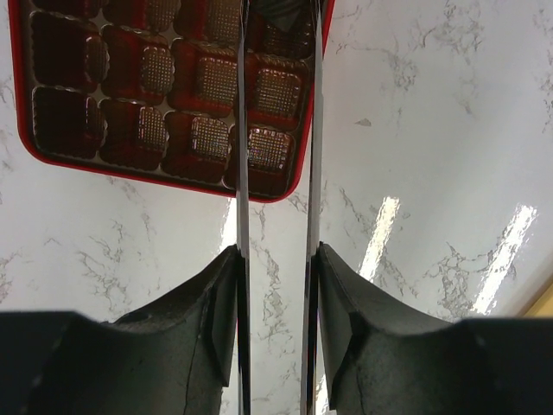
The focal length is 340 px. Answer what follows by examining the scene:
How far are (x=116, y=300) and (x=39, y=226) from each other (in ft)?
0.310

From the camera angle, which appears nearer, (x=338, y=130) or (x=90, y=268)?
(x=338, y=130)

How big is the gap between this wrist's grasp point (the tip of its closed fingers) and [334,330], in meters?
0.060

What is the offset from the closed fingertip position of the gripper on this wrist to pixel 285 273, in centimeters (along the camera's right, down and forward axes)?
(0.5, 3.8, 14.9)

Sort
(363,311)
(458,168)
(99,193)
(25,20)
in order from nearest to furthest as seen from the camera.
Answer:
(363,311), (25,20), (458,168), (99,193)

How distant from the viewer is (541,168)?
257 mm

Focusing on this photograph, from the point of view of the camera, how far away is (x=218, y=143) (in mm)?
260

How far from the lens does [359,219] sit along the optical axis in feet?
0.914

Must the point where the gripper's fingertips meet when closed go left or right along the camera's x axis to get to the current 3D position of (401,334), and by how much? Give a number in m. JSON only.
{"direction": "right", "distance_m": 0.017}

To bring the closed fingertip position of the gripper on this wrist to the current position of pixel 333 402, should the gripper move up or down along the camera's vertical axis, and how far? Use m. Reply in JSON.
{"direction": "down", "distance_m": 0.036}

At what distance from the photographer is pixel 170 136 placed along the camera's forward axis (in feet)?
0.749

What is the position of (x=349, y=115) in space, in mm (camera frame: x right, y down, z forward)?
(51, -70, 255)

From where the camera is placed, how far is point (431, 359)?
0.042 m

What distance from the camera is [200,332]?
0.070m

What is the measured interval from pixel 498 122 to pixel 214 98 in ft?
0.691

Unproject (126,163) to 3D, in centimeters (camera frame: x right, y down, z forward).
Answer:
(-10.5, -3.0, 22.9)

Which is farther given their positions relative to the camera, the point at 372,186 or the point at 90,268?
the point at 90,268

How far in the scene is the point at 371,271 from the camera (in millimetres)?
292

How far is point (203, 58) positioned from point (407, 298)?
25.6 cm

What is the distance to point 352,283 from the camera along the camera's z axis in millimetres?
98

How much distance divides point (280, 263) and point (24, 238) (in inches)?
9.19

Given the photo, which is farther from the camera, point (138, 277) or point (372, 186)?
point (138, 277)

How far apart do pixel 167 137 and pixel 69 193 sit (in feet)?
0.418

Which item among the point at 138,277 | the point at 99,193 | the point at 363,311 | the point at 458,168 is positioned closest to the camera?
the point at 363,311

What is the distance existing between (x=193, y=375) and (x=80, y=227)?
0.282 meters

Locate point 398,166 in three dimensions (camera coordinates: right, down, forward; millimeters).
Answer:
(91, -33, 264)

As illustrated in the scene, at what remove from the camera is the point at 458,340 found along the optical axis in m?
0.036
